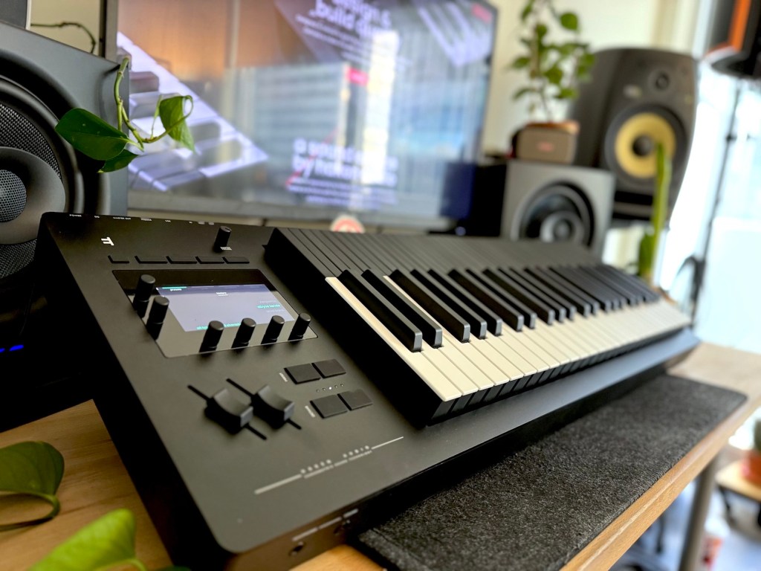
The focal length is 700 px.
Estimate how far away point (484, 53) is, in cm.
101.9
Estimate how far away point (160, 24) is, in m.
0.677
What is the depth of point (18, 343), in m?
0.505
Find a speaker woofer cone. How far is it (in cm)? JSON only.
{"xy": [643, 144], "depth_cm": 117.8}
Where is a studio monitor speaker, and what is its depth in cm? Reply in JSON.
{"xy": [637, 121], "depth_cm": 118.3}
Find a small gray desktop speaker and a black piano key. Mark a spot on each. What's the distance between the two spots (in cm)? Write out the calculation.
Small gray desktop speaker: at (542, 203), depth: about 103.9 cm
Black piano key: at (383, 310), depth: about 52.4 cm
Gap across the image: about 27.7 cm
Depth gap = 103.9 - 52.4 = 51.5 cm
Distance = sqrt(gap across the image^2 + depth gap^2) = sqrt(27.7^2 + 51.5^2) = 58.5 cm
